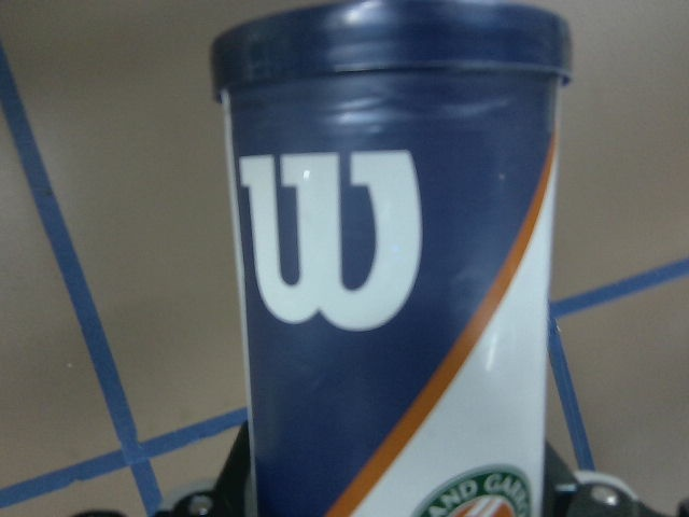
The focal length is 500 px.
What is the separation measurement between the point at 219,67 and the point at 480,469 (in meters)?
0.091

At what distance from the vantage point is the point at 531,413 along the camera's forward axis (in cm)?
11.2

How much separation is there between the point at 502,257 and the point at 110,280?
8.90 inches

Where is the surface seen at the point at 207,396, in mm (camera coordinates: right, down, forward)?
(-74, 73, 268)

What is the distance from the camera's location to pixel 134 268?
0.854ft

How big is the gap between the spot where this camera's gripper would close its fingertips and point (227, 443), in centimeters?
14.0

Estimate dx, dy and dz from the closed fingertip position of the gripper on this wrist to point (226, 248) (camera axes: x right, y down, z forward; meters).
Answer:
(-0.076, -0.064, 0.107)

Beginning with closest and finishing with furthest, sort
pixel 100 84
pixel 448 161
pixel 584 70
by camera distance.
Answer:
1. pixel 448 161
2. pixel 100 84
3. pixel 584 70

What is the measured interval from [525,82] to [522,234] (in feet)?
0.086

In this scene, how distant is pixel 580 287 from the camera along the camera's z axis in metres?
0.301

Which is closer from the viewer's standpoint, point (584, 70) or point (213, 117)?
point (213, 117)

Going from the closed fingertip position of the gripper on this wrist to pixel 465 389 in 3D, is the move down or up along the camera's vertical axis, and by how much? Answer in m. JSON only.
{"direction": "up", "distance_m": 0.034}

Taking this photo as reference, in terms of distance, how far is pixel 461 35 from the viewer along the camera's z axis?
0.079m

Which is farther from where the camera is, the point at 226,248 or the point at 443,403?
the point at 226,248

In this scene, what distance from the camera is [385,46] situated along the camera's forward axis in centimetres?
7.9

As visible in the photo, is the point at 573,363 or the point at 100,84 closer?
the point at 100,84

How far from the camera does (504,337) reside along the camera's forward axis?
0.096m

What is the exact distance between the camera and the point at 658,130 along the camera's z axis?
12.09 inches

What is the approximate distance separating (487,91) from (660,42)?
0.300 m

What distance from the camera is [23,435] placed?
0.253 metres

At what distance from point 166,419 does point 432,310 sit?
22.2 cm

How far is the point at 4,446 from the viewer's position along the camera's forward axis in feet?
0.827

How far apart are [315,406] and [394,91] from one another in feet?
0.192

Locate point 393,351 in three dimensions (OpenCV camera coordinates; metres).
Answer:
(0.008, 0.016, 0.089)

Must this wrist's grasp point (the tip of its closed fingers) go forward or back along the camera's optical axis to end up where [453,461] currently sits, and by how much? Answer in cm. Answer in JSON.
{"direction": "back", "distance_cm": 6.7}

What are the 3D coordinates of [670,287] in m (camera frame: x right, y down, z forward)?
(0.202, 0.017, 0.311)

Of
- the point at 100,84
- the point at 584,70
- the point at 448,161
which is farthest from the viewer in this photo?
the point at 584,70
